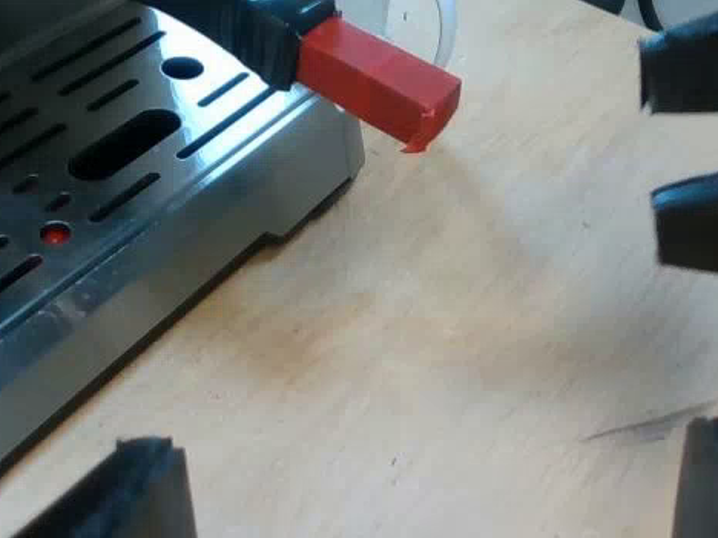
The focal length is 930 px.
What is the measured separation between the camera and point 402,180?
18.98 inches

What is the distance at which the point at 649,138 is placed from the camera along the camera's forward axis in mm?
535

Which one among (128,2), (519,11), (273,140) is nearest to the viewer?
(273,140)

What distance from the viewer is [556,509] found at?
355 mm

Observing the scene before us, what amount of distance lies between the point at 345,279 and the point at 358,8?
0.496 feet

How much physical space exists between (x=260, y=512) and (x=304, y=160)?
15.7cm

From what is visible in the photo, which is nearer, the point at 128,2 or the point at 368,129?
the point at 128,2

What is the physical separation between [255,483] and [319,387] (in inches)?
2.04

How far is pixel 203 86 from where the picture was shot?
419 mm

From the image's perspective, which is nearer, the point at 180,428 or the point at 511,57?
the point at 180,428

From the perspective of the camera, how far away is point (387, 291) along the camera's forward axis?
1.395 feet

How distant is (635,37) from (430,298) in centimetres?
29.3

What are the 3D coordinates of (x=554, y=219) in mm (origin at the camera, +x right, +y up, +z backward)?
(101, 25, -475)

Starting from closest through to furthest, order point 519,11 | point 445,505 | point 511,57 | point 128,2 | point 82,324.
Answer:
point 82,324, point 445,505, point 128,2, point 511,57, point 519,11

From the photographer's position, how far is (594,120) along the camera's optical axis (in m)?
0.54

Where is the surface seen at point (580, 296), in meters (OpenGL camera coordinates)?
(0.106, -0.013, -0.438)

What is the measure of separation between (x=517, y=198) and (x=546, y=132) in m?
0.07

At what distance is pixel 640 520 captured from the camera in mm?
356

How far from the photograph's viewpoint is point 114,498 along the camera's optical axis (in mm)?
99

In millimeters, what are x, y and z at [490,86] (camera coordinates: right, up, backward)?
(78, 109, -553)

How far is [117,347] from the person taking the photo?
0.35 metres

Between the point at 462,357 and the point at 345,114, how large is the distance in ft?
0.41
